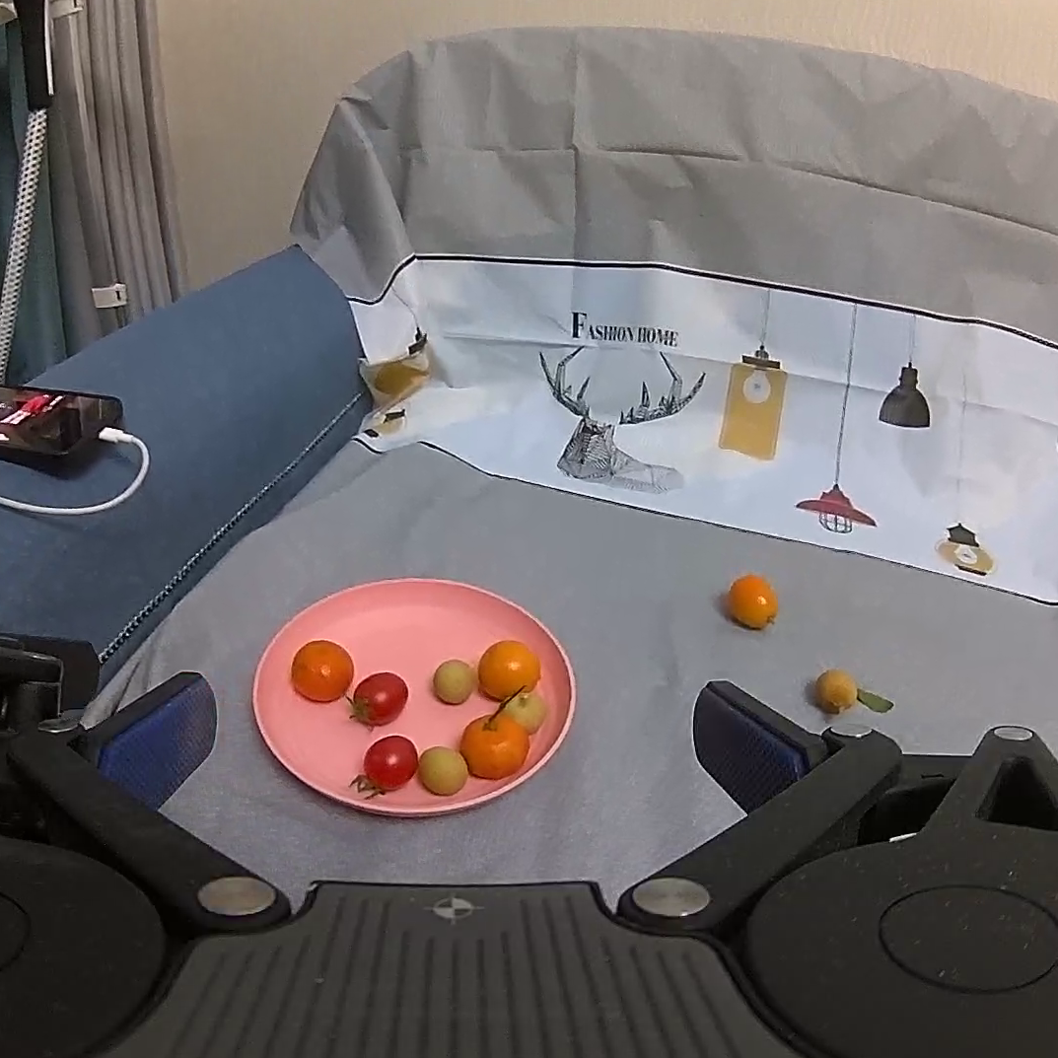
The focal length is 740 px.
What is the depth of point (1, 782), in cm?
7.5
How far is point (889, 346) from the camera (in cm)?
66.7
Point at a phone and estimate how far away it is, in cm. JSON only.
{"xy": [27, 425], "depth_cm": 43.0}
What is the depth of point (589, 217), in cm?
73.5
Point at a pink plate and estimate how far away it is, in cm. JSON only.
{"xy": [393, 625], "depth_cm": 51.4}
